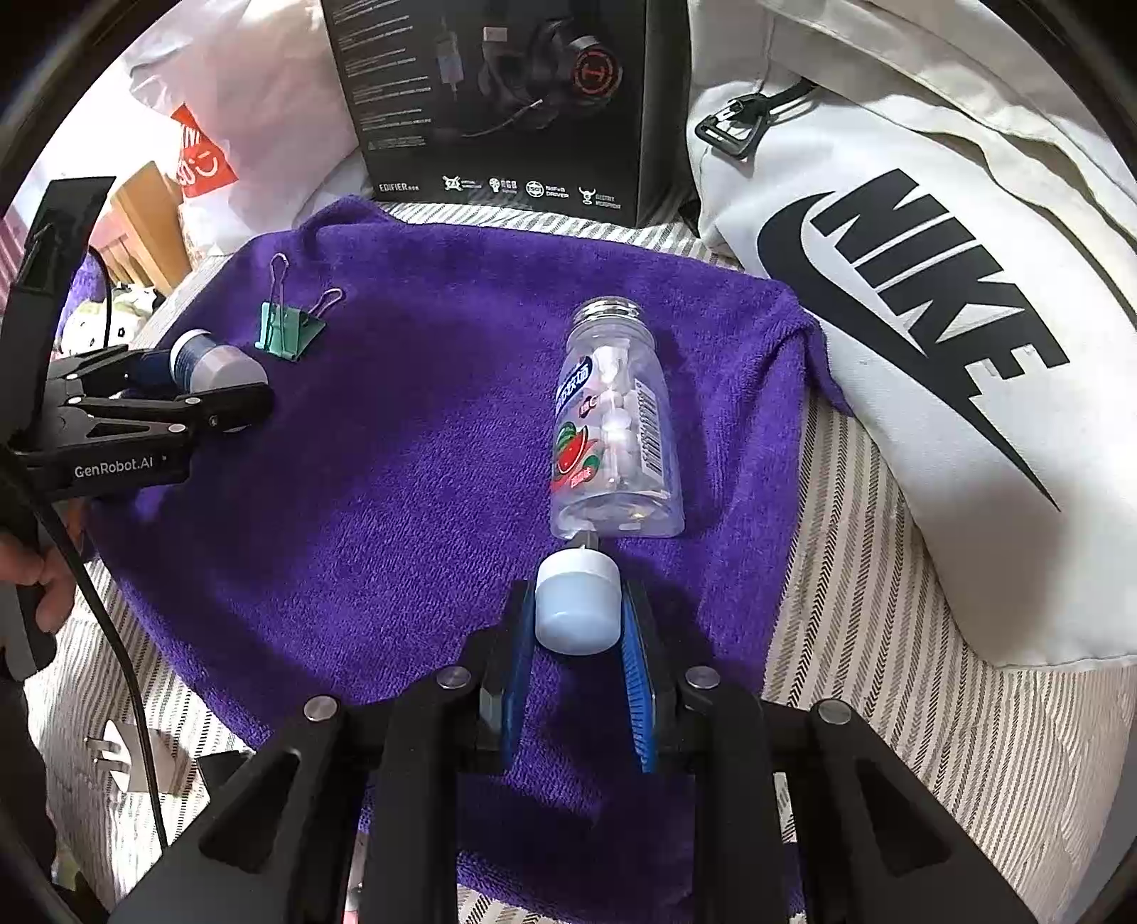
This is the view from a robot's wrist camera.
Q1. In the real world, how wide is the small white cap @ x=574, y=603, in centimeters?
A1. 2.3 cm

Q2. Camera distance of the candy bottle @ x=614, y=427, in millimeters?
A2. 112 mm

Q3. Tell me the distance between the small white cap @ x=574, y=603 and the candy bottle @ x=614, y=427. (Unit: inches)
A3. 1.8 in

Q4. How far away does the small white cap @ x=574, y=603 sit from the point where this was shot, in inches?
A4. 4.1 in

